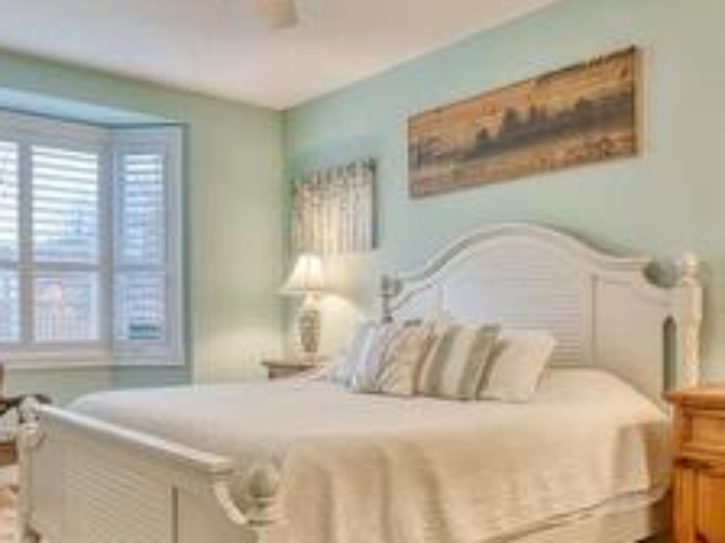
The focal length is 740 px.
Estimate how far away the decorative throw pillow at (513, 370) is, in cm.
299.4
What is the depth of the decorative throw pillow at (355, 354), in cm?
353.7
